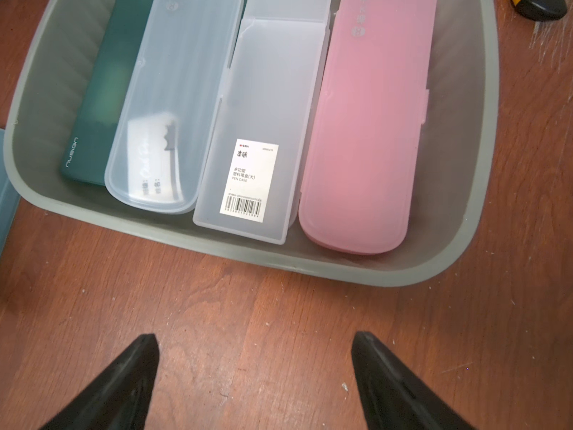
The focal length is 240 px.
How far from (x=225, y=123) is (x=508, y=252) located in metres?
0.26

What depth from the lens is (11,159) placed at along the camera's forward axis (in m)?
0.16

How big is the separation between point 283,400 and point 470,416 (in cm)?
14.2

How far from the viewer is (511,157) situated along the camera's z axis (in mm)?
239

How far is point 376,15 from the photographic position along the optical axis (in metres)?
0.20

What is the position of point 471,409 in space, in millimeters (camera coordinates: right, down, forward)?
(139, 139, 204)

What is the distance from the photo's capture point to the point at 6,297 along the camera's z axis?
19.7 centimetres

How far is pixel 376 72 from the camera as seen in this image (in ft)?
0.64

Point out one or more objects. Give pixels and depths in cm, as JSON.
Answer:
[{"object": "grey-green storage box", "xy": [333, 268], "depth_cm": 15.5}]

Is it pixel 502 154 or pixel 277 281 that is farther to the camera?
pixel 502 154

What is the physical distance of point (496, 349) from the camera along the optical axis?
0.21 metres

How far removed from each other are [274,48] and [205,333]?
0.766 feet

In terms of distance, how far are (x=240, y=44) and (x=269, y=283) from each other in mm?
194

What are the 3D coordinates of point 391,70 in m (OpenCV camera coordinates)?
(0.079, -0.104, 0.195)

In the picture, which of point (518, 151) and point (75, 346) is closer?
point (75, 346)

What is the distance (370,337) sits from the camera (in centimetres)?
9.0

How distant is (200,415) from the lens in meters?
0.19
